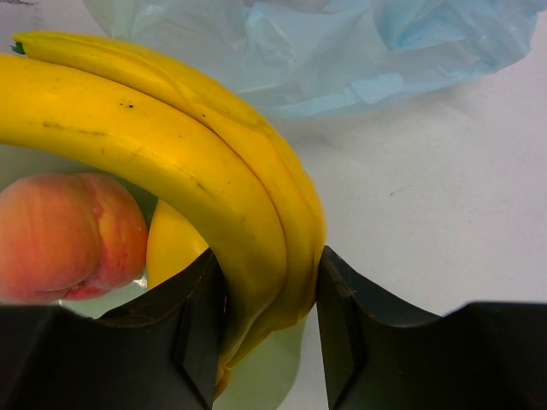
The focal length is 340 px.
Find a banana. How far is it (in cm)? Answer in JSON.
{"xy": [65, 111], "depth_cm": 8.4}
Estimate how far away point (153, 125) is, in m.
0.090
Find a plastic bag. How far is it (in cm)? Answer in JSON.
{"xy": [354, 76], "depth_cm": 24.7}
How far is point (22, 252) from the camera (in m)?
0.147
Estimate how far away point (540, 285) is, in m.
0.279
